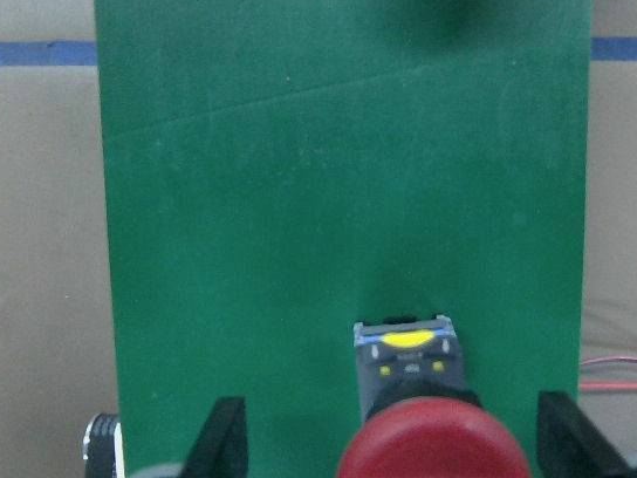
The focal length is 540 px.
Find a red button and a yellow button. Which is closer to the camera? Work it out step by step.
Red button: at (429, 446), depth ~ 14.1 cm
Yellow button: at (410, 339), depth ~ 16.7 cm
Depths: 14.1 < 16.7
Answer: red button
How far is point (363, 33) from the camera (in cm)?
16.5
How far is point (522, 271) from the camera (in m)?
0.172
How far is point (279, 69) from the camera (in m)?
0.165
